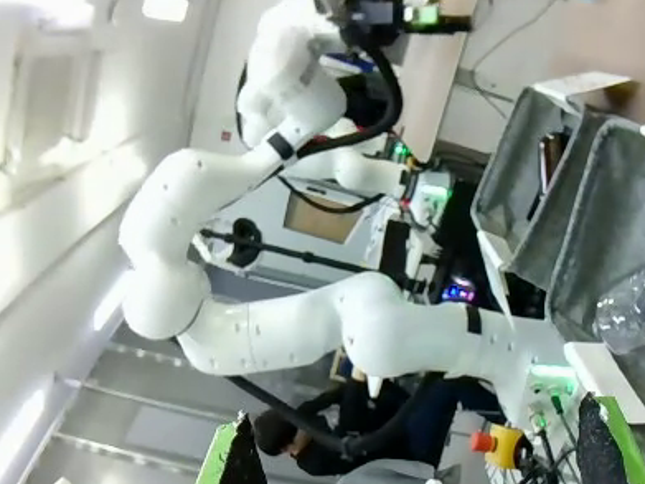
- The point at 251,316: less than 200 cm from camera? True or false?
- true
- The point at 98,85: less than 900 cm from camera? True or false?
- true
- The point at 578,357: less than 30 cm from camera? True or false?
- false
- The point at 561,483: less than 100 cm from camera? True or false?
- true
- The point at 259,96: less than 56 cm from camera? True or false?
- false
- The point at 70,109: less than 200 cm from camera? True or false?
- false
